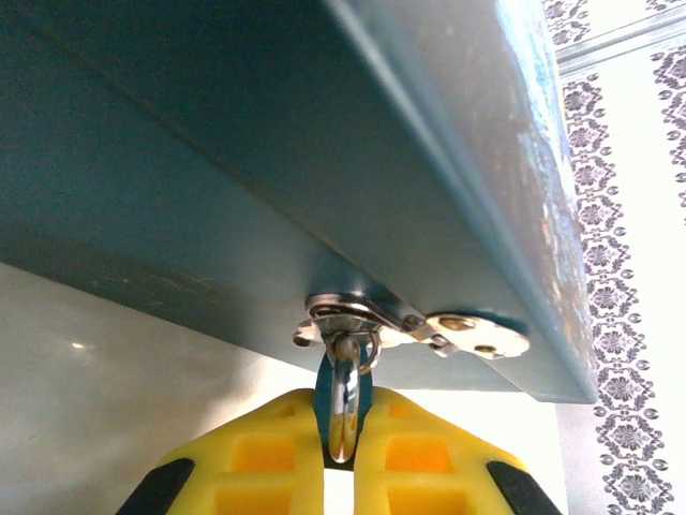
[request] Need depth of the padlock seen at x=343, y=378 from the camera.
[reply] In this image, the depth of the padlock seen at x=343, y=378 is roughly 7.0 centimeters.
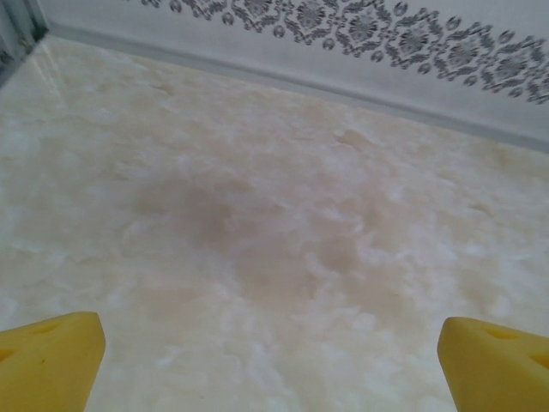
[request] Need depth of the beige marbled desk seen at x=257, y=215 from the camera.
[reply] In this image, the depth of the beige marbled desk seen at x=257, y=215 is roughly 30.8 centimeters.
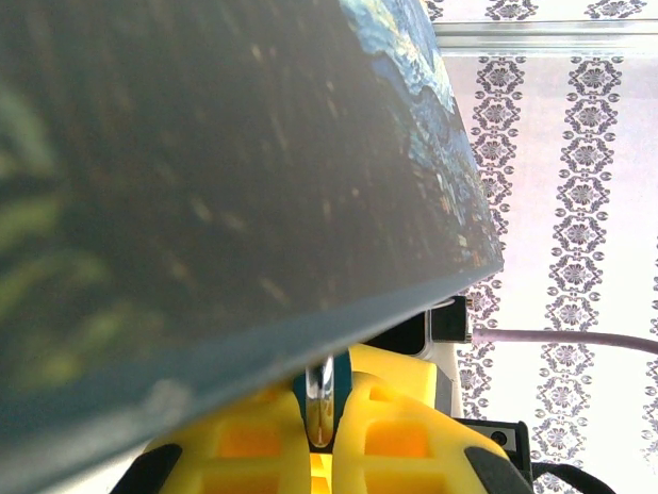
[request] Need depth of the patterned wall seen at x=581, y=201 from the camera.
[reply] In this image, the depth of the patterned wall seen at x=581, y=201 is roughly 62.8 centimeters.
